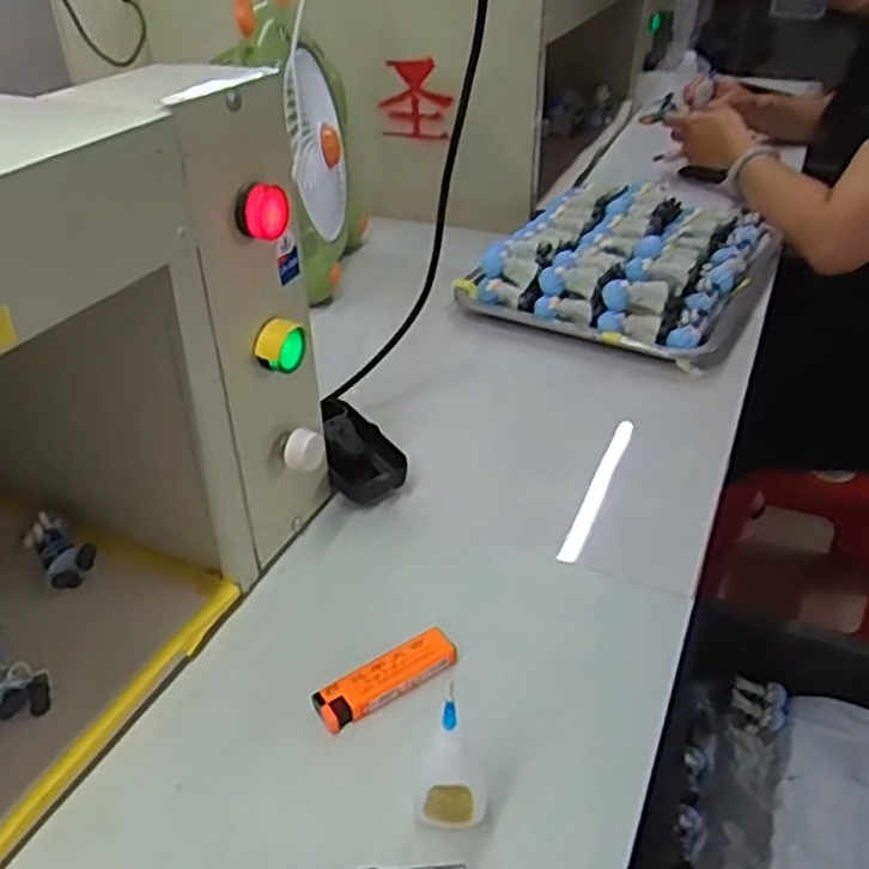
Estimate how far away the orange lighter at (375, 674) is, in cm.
43.2
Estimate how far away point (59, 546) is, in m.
0.47
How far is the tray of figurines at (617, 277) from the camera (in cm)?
82.3
